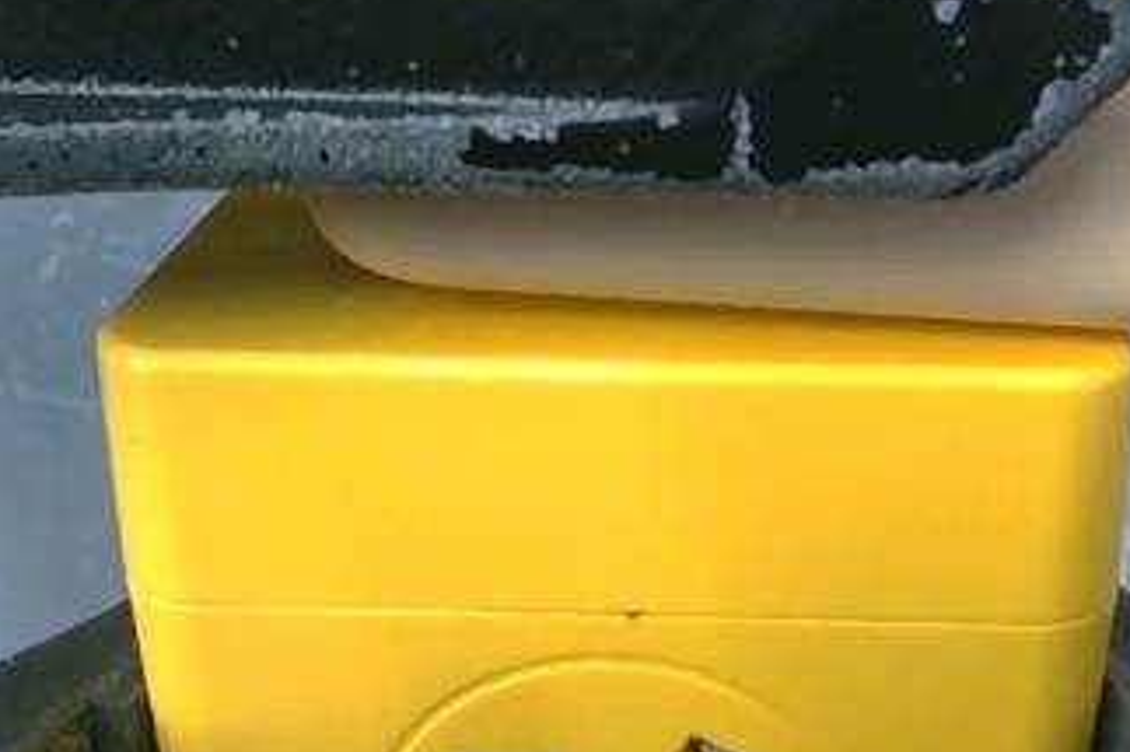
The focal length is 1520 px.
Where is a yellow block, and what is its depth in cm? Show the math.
Position in the image: (606, 655)
Endpoints: (137, 638), (1091, 730)
Size in the image = √((1091 − 137)² + (730 − 638)²) = 958 px
Physical size ≈ 5.6 cm
Depth = focal length × physical size / size in the image = 1520 × 5.6 / 958 = 8.9 cm
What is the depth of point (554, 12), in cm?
6.4
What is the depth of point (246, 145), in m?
0.07
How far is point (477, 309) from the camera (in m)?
0.09
